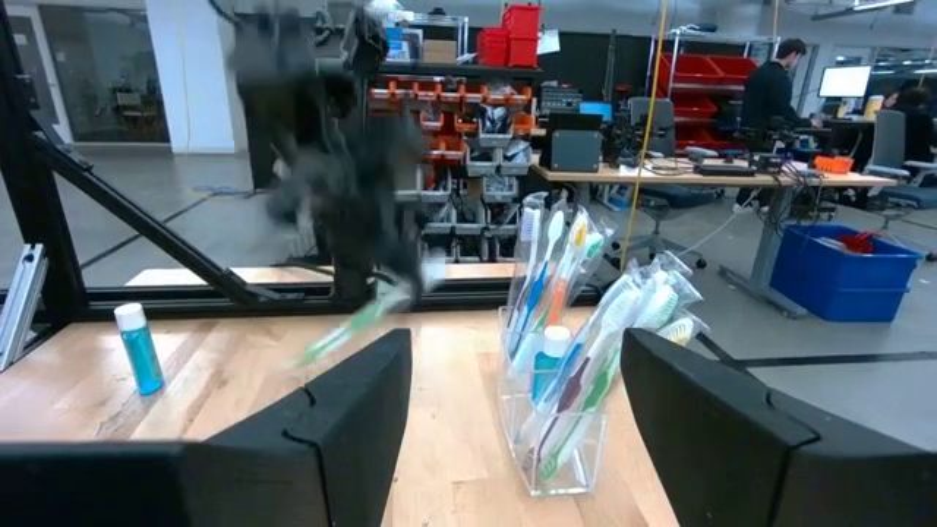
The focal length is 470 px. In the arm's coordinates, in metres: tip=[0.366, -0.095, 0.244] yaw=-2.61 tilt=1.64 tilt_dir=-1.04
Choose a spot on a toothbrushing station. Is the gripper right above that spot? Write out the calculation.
Toothbrushing station: at (564, 384)
Spot straight below the gripper: below the picture
Offset right in the picture ≈ 0.063 m
Offset up in the picture ≈ 0.210 m
Picture right, in the arm's axes = (cos(yaw), sin(yaw)) = (cos(-2.61), sin(-2.61)) = (-0.862, -0.507)
Picture up, in the arm's axes = (-sin(yaw), cos(yaw)) = (0.507, -0.862)
Move = offset right × picture right + offset up × picture up = 0.063 × (-0.862, -0.507) + 0.210 × (0.507, -0.862) = (0.052, -0.213) m
New position = tip + move = (0.366, -0.095) + (0.052, -0.213) = (0.418, -0.308) m
Distance to move = √(0.052² + (-0.213)²) = 0.219 m
Lined up (within 0.02 m)? 0.219 ≥ 0.02, so no
